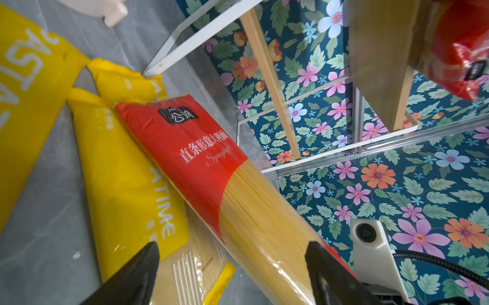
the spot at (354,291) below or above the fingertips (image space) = below
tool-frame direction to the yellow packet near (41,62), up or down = up
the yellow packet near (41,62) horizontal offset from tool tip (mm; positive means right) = -138
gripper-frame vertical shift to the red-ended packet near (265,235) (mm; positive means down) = 44
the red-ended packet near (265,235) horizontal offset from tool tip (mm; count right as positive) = 30
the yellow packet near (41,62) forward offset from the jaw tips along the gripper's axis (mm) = 78
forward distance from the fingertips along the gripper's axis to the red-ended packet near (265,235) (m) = 0.05
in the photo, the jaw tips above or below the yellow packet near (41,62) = below
